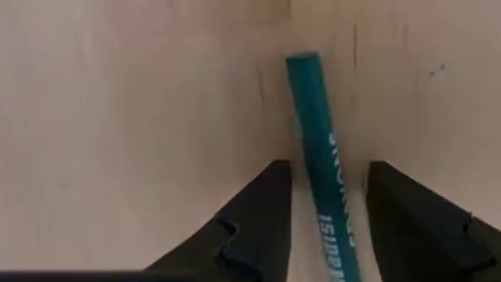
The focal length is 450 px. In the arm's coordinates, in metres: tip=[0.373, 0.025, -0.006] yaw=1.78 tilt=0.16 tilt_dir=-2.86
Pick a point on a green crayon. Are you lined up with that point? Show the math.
Green crayon: pixel (327, 194)
Going straight down, the gripper lands at: (336, 178)
Error right in the picture ≈ -0.003 m
Error up in the picture ≈ -0.001 m
Picture right, in the arm's axes = (cos(yaw), sin(yaw)) = (cos(1.78), sin(1.78)) = (-0.208, 0.978)
Picture up, in the arm's axes = (-sin(yaw), cos(yaw)) = (-0.978, -0.208)
Move = error right × picture right + error up × picture up = -0.003 × (-0.208, 0.978) + (-0.001) × (-0.978, -0.208) = (0.002, -0.003) m
Goal = tip + move = (0.373, 0.025) + (0.002, -0.003) = (0.375, 0.022) m
Length of the move = √(0.002² + (-0.003)²) = 0.004 m
Lined up (within 0.02 m)? 0.004 < 0.02, so yes
